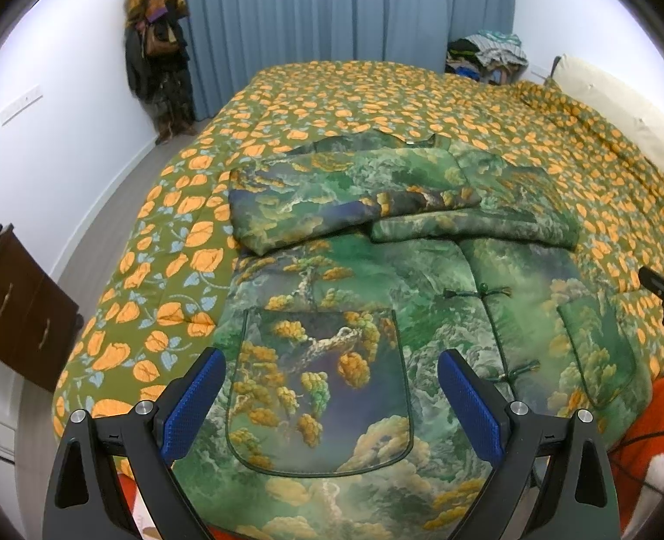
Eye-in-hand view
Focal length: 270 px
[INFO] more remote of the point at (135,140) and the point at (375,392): the point at (135,140)
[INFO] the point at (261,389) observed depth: 7 in
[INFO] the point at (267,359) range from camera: 8 in
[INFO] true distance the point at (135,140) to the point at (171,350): 87 in
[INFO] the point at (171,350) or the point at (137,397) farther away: the point at (171,350)
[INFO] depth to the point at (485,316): 9 in
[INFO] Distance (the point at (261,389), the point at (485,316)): 8 in
